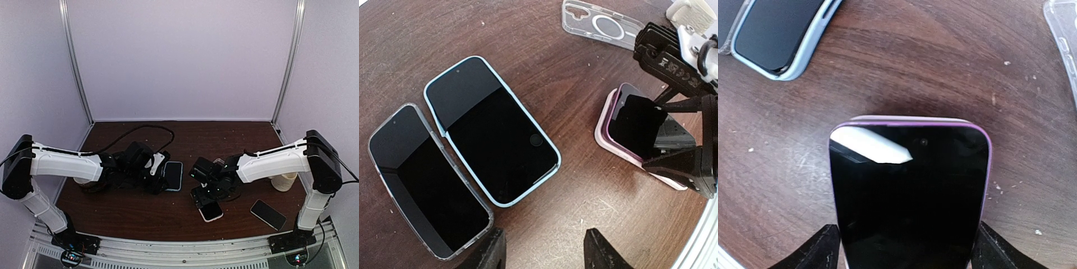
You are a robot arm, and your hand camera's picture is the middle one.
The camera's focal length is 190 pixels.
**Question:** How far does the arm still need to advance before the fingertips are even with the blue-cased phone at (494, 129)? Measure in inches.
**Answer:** 3.8 in

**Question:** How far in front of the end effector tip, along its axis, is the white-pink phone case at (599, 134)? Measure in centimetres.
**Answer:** 11.1 cm

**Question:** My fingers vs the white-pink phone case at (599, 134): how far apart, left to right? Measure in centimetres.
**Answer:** right 5.5 cm

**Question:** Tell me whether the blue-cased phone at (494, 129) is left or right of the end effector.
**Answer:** left

